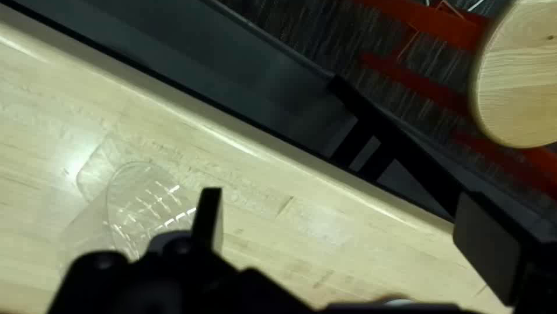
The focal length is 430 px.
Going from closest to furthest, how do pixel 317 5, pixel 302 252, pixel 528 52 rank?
pixel 302 252
pixel 528 52
pixel 317 5

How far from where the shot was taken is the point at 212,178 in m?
0.319

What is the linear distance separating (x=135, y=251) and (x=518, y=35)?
0.683 metres

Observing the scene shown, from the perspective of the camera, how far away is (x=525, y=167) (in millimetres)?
1590

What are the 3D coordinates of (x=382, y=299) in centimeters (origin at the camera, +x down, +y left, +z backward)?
(14.6, -10.6, -44.3)

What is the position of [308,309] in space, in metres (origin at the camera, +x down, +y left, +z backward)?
(0.030, -0.006, -0.086)

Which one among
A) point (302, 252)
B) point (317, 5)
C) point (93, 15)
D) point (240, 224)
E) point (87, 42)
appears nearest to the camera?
point (87, 42)

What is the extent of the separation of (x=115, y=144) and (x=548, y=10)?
71.5cm

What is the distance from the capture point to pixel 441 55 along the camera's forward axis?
1488mm

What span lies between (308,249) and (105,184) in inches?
7.18

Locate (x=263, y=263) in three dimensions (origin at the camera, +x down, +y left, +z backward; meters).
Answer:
(0.094, 0.013, -0.377)

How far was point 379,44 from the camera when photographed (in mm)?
1406

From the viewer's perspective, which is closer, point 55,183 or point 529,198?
point 55,183

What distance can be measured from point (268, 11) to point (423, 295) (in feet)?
3.289

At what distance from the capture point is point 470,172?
176.2 centimetres

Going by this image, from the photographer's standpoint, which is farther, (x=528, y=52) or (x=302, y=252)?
(x=528, y=52)

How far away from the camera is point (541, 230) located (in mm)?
2024

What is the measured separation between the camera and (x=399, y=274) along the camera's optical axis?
16.98 inches

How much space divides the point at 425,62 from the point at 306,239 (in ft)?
4.177

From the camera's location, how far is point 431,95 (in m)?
1.156

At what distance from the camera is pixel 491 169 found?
5.826 ft

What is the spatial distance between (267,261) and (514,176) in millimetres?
1743

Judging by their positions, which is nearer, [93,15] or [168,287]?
[168,287]
